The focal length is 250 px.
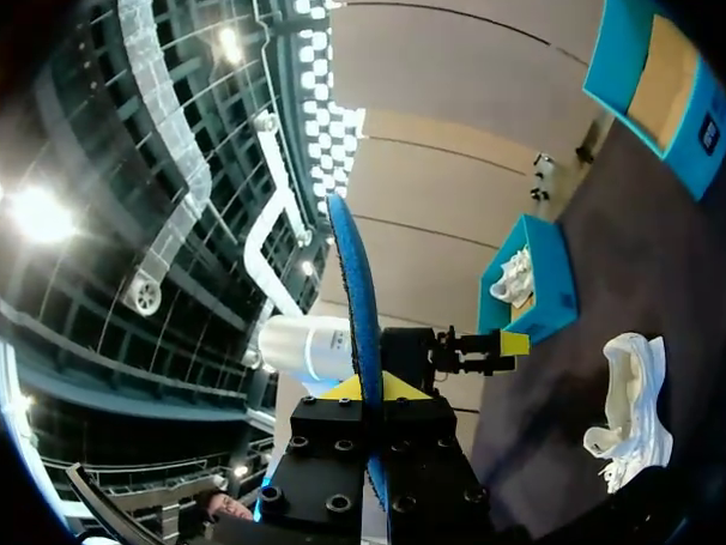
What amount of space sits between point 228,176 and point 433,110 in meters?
6.411

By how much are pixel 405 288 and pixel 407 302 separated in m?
0.124

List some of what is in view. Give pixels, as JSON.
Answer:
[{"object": "insole", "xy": [358, 297]}]

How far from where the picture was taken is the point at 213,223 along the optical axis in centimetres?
592.5

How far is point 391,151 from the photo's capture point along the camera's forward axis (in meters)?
2.197

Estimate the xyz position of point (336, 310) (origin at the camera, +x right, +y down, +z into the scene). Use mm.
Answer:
(-228, 322, 2108)

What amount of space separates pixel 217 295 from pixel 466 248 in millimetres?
6968

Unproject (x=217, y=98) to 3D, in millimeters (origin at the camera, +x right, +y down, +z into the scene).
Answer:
(-3675, -4339, 4391)

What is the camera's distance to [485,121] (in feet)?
4.398

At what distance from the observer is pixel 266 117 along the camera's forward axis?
5.848m

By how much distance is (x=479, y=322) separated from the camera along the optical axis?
80.7 centimetres

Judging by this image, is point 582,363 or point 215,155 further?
point 215,155

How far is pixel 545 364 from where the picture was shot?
0.514m

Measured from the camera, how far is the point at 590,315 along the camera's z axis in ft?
1.265

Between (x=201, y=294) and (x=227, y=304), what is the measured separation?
105.2cm

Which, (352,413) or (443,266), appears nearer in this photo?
(352,413)

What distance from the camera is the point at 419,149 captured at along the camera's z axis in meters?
2.156

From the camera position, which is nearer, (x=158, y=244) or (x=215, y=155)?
(x=158, y=244)
